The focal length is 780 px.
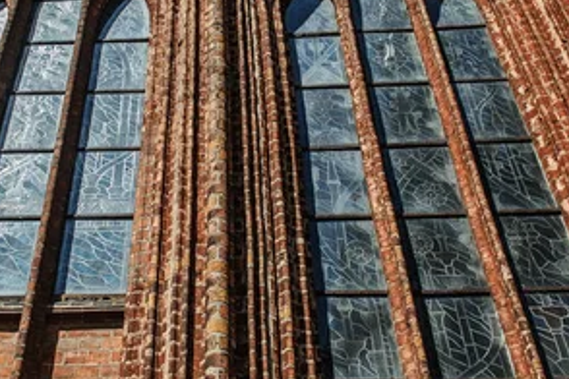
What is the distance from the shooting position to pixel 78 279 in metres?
4.83

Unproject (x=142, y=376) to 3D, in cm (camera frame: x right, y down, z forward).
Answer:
(-76, 100, 412)

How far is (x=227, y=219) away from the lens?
4.67m

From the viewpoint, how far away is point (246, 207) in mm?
4828

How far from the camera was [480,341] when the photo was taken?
473 cm

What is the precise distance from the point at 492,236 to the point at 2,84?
3.79 m

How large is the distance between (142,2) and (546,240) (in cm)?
384

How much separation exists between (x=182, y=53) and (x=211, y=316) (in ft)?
7.73

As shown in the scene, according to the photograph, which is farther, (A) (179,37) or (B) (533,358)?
(A) (179,37)

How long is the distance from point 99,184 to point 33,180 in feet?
1.58

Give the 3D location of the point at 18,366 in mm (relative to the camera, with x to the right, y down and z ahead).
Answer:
(-1485, 991, 4233)

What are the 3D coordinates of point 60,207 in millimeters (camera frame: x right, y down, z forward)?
(-1507, 124, 5141)

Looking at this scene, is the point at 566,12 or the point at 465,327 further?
the point at 566,12

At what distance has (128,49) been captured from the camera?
637cm

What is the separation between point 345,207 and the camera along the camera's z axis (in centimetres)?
530

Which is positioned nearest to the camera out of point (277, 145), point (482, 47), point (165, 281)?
point (165, 281)

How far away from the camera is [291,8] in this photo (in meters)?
6.77

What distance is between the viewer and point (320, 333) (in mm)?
4635

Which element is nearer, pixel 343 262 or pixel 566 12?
pixel 343 262

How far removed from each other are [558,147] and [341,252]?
1.77 m

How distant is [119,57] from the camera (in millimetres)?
6308

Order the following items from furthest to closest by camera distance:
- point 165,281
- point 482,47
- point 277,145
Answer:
1. point 482,47
2. point 277,145
3. point 165,281

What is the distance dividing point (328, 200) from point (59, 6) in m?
3.14
